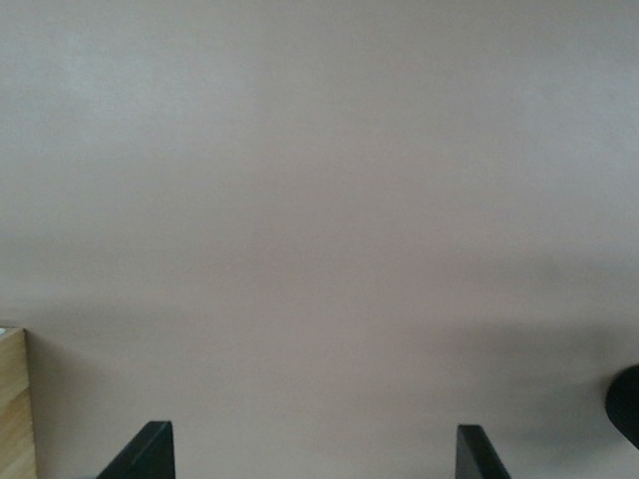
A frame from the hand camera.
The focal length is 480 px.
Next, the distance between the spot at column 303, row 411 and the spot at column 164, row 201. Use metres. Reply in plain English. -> Just about 0.297m.
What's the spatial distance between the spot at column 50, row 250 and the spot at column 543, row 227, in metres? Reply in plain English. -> They're about 0.560m apart.
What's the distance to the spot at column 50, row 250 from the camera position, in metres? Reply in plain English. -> About 0.566m.
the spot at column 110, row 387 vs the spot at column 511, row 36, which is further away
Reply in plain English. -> The spot at column 110, row 387 is further.
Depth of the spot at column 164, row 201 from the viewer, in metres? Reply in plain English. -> Somewhere near 0.549m.
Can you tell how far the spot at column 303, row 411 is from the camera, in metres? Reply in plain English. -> About 0.586m from the camera.
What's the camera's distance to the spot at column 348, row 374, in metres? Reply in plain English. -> 0.574m or so.
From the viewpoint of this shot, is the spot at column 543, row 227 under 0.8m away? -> yes
